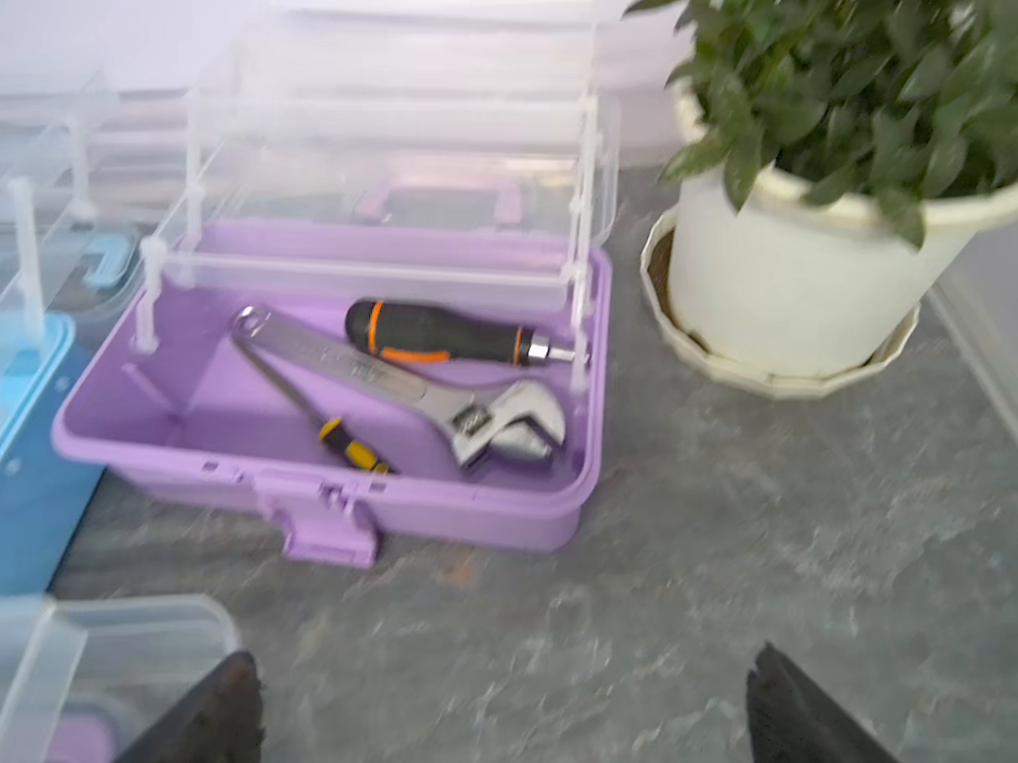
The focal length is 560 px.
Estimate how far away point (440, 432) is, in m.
0.34
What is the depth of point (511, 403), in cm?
33.2
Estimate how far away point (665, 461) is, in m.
0.32
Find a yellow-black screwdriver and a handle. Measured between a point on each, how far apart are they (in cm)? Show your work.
Yellow-black screwdriver: at (337, 439), depth: about 33.4 cm
Handle: at (404, 331), depth: about 34.7 cm
Gap in the image plane: about 7.1 cm
Depth gap = 34.7 - 33.4 = 1.3 cm
Total distance = sqrt(gap in the image plane^2 + depth gap^2) = sqrt(7.1^2 + 1.3^2) = 7.2 cm
